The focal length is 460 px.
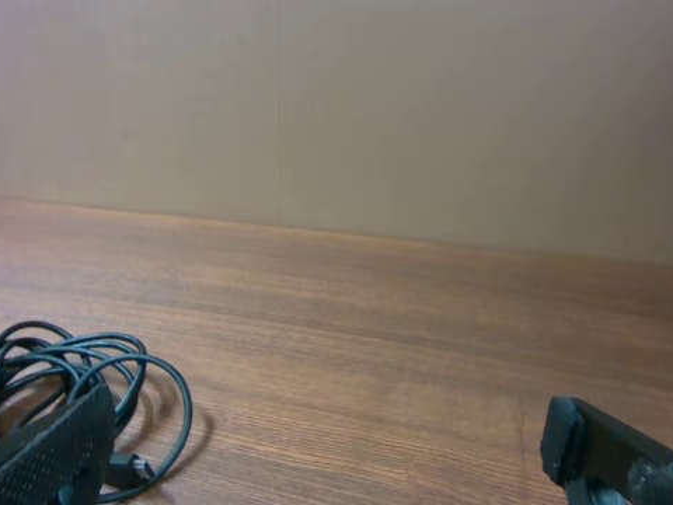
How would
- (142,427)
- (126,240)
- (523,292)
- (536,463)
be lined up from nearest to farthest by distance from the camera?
(536,463) < (142,427) < (523,292) < (126,240)

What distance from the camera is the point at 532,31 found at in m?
0.496

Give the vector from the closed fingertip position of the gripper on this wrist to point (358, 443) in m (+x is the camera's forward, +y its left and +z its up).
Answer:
(0.221, -0.015, -0.098)

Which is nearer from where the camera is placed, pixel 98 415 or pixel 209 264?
pixel 98 415

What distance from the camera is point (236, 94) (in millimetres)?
595

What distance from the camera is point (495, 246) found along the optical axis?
24.01 inches

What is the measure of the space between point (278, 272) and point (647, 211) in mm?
455

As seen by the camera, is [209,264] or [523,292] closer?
[523,292]

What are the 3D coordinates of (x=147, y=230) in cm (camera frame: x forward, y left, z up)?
(63.7, 26.5, 3.1)

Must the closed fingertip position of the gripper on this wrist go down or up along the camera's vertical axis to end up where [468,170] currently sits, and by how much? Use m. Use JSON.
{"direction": "up", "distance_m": 0.139}

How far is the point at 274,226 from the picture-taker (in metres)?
0.660

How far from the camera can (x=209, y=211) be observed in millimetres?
678

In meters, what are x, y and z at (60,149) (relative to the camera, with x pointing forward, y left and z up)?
(0.686, 0.419, 0.157)

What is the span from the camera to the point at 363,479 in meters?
0.291

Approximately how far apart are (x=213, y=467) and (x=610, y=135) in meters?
0.537

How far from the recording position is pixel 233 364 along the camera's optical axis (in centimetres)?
38.8

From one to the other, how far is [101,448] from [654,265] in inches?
25.82

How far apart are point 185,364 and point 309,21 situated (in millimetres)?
412

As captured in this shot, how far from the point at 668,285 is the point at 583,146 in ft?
0.616

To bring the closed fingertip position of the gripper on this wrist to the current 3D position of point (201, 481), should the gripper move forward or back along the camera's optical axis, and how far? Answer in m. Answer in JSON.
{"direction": "forward", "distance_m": 0.191}

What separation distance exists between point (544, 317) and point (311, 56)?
0.402 metres

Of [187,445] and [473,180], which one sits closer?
[187,445]

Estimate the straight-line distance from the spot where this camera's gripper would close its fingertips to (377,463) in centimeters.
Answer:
23.4

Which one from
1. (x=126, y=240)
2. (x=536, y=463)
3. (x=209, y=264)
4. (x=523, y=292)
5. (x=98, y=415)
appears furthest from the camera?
(x=126, y=240)

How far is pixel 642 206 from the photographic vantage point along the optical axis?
1.805 feet

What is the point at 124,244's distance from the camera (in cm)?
59.8

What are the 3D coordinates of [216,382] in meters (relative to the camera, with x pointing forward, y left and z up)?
(0.368, 0.097, -0.105)
